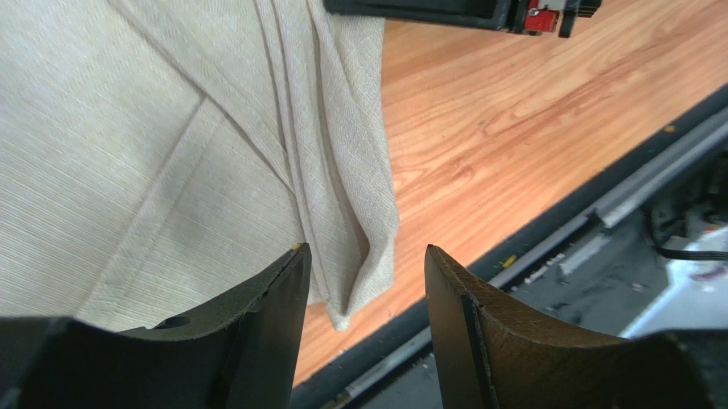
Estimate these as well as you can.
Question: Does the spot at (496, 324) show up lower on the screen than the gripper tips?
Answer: Yes.

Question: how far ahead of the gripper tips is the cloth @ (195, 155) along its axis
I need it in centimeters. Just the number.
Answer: 3.6

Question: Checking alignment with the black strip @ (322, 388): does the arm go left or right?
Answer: left

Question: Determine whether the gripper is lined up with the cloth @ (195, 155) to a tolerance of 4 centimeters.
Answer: No.

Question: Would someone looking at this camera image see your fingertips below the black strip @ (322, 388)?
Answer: No.

